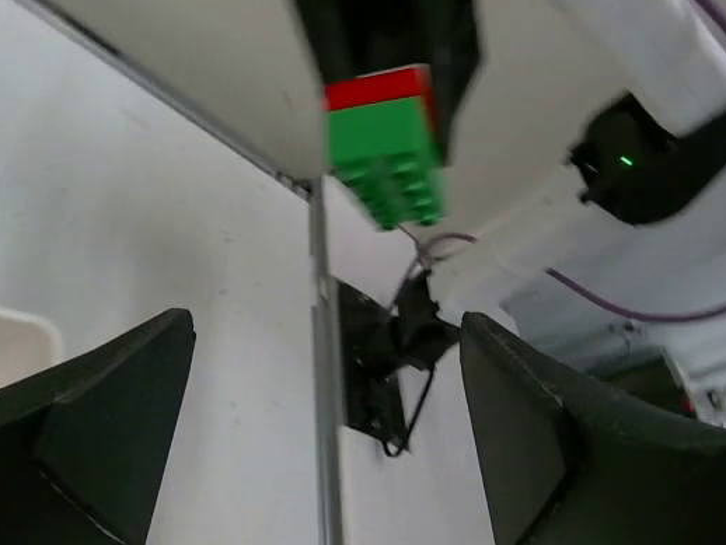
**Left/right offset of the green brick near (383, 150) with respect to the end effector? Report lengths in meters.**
Something like 0.018 meters to the right.

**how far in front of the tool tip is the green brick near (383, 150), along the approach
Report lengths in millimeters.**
59 millimeters in the pointing direction.

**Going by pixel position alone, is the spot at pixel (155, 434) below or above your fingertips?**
The spot at pixel (155, 434) appears below the fingertips in the image.

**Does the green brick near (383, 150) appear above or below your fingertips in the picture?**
The green brick near (383, 150) appears above the fingertips in the picture.

